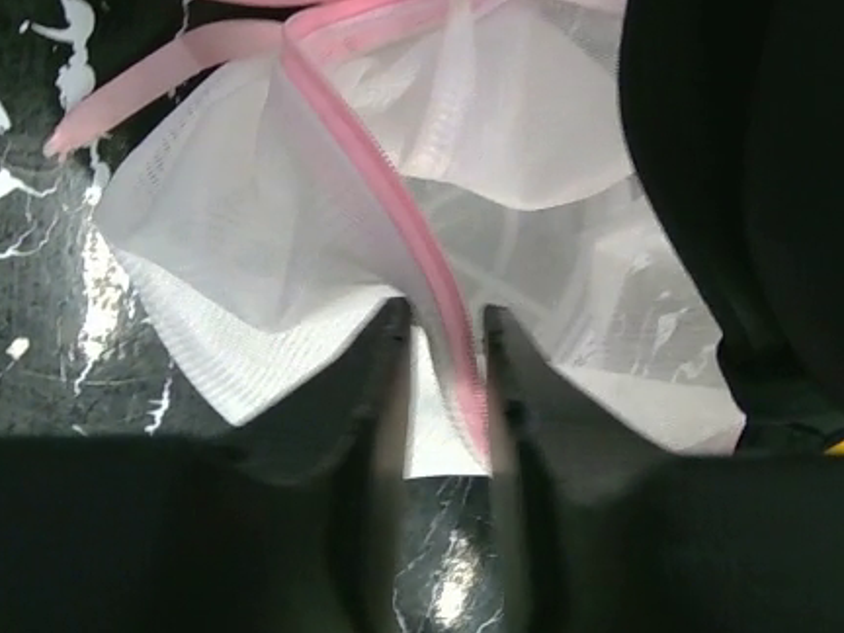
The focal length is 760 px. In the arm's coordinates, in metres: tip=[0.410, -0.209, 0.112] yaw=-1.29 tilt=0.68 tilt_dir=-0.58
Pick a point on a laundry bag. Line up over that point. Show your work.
Laundry bag: at (411, 137)
Where the gripper would land: (278, 157)
Error right in the picture ≈ 0.018 m
Error up in the picture ≈ 0.019 m
Picture right, in the arm's axes = (cos(yaw), sin(yaw)) = (cos(-1.29), sin(-1.29)) = (0.277, -0.961)
Picture up, in the arm's axes = (-sin(yaw), cos(yaw)) = (0.961, 0.277)
Move = error right × picture right + error up × picture up = 0.018 × (0.277, -0.961) + 0.019 × (0.961, 0.277) = (0.023, -0.012) m
New position = tip + move = (0.410, -0.209) + (0.023, -0.012) = (0.433, -0.221) m
Length of the move = √(0.023² + (-0.012)²) = 0.026 m
Lined up already (within 0.02 m)? 0.026 ≥ 0.02, so no
